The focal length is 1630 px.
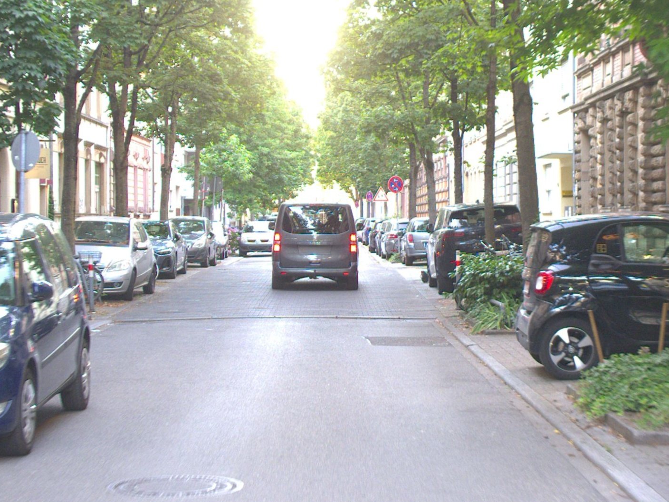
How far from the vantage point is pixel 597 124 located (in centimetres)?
4101

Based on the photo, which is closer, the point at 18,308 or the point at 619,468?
the point at 619,468

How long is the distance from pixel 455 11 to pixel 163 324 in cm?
921

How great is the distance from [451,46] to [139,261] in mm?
9104

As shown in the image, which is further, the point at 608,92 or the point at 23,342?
the point at 608,92

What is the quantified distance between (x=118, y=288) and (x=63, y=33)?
6876 millimetres

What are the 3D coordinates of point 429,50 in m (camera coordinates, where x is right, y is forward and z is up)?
(2.10, 35.92, 4.40)

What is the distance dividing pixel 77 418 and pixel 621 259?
5.45 metres

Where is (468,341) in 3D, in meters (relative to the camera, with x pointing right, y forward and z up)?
(1.76, 21.36, -1.18)

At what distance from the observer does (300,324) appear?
80.1 ft

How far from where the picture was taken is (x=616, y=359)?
1546cm

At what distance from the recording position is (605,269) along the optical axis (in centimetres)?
1536

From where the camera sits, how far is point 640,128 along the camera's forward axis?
35278 millimetres

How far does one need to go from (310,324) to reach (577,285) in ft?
31.5

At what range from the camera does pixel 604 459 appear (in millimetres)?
10758

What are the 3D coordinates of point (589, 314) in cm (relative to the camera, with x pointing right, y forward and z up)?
(244, 1556, -61)

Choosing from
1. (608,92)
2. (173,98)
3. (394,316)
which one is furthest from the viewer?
(173,98)

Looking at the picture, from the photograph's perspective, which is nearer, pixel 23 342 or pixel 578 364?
pixel 23 342

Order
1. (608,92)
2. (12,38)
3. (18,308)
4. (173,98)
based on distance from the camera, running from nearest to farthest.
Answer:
1. (18,308)
2. (12,38)
3. (608,92)
4. (173,98)

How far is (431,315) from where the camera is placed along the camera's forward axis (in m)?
26.8

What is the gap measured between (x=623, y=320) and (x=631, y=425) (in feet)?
12.1

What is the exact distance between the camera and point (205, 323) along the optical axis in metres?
25.1

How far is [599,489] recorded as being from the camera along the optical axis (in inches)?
379
